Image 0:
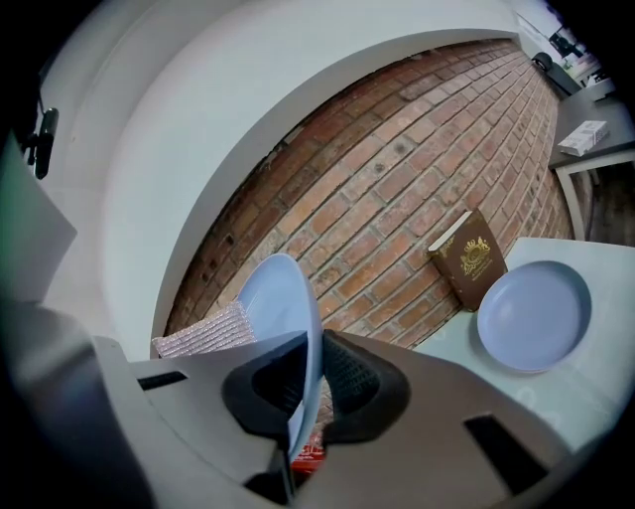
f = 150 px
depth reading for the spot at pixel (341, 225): 360 mm
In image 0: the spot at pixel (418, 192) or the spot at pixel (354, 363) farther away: the spot at pixel (418, 192)
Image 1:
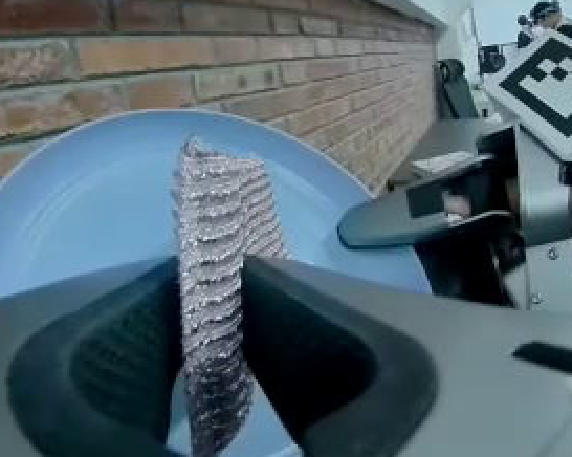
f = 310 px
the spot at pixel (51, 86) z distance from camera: 260 mm
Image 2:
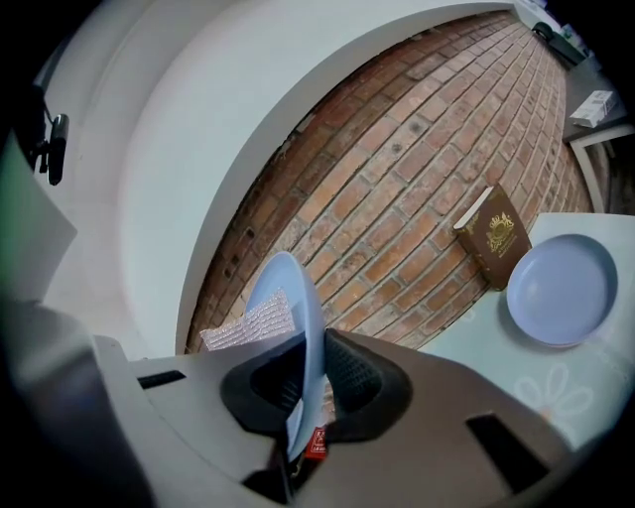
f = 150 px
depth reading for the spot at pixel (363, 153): 320 mm
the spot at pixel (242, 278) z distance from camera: 478 mm
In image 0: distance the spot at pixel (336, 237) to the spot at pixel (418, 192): 239 mm
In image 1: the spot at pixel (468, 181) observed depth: 172 mm
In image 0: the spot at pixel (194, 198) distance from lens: 268 mm
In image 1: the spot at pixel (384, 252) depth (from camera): 216 mm
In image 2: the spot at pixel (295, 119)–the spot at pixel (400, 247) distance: 399 mm
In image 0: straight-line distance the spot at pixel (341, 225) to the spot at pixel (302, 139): 264 mm
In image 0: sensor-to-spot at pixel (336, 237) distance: 365 mm
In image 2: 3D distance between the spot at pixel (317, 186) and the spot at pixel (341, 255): 185 mm
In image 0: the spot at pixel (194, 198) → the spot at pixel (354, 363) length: 409 mm
